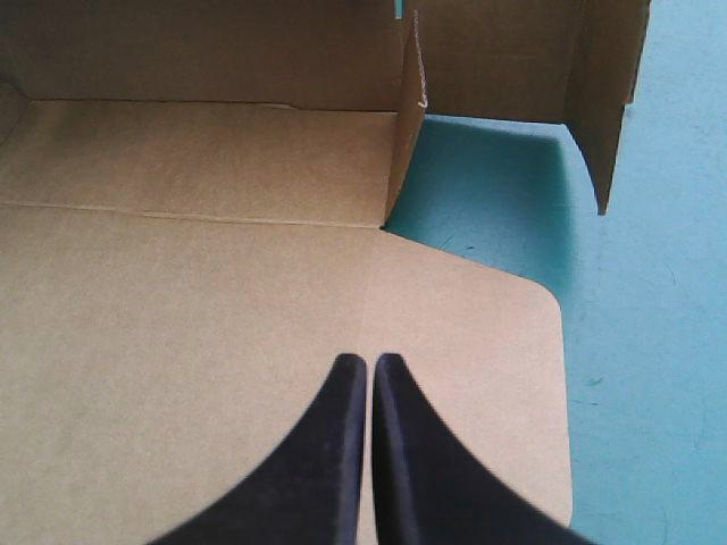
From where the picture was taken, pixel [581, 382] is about 26.0 centimetres away.
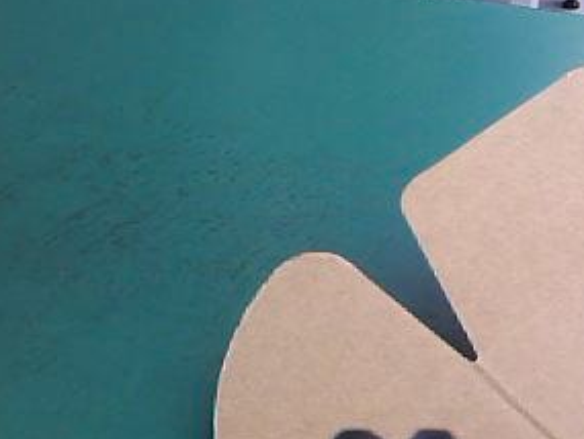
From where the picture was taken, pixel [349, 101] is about 61.5 centimetres away.
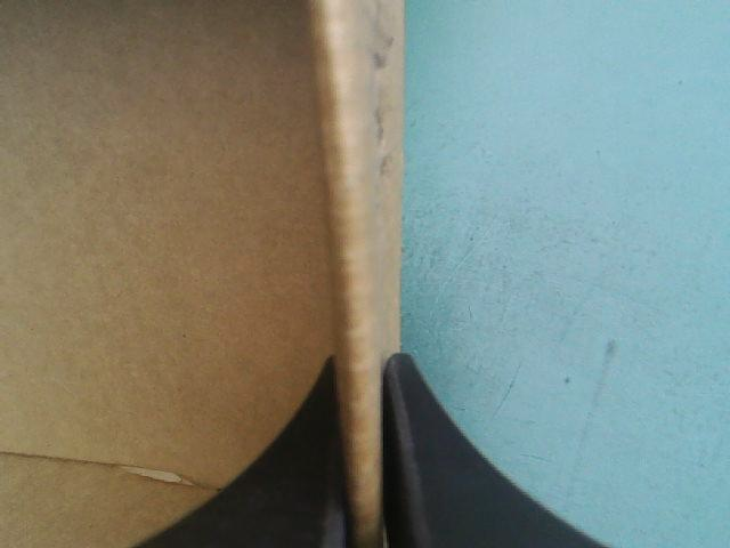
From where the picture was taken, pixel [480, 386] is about 38.9 centimetres away.
